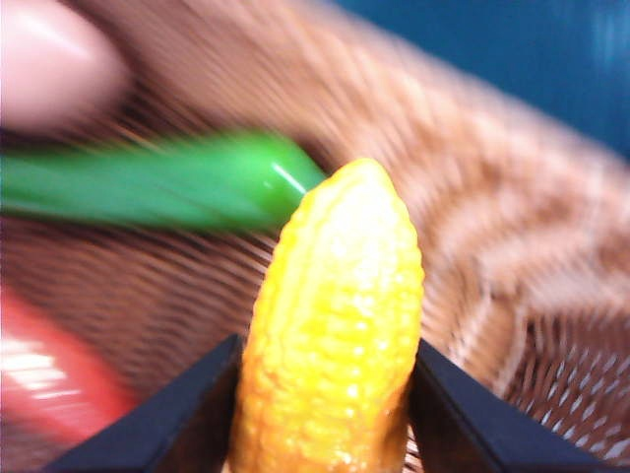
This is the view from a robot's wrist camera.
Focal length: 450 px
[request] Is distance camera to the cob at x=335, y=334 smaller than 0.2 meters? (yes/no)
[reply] Yes.
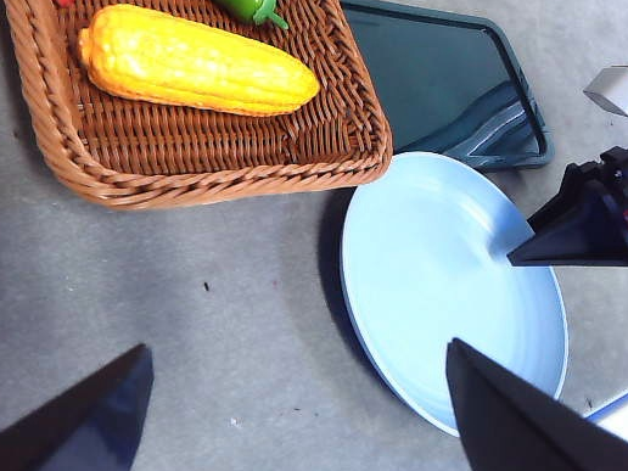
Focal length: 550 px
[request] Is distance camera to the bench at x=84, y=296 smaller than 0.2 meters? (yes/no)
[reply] No.
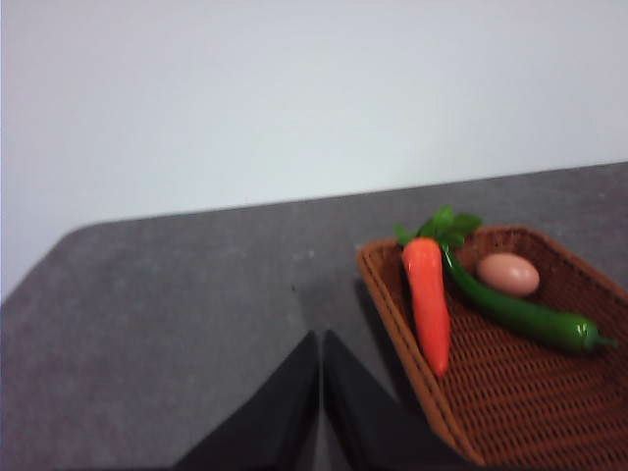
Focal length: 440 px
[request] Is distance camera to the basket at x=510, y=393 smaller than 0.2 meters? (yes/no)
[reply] No.
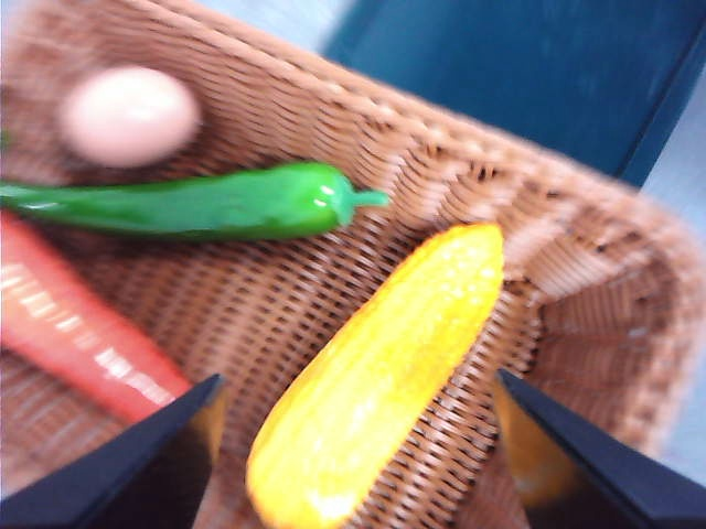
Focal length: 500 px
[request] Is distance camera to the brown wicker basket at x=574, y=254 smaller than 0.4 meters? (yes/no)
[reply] Yes.
